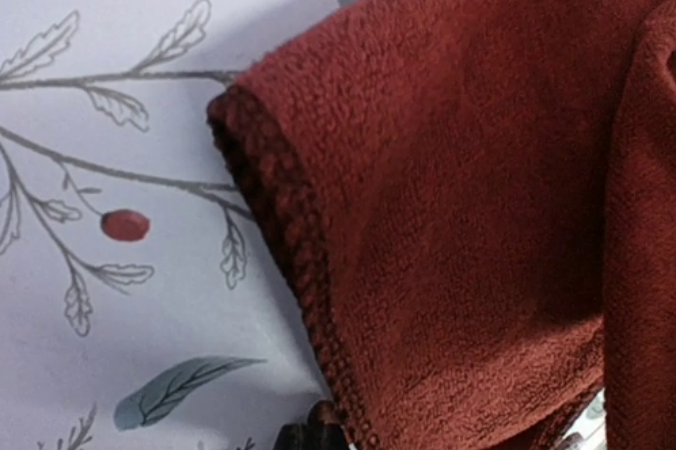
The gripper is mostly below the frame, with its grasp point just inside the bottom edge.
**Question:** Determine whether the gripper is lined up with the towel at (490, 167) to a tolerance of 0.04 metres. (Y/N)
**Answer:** N

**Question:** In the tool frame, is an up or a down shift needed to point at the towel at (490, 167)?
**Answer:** up

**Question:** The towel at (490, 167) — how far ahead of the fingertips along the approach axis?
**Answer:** 22 millimetres

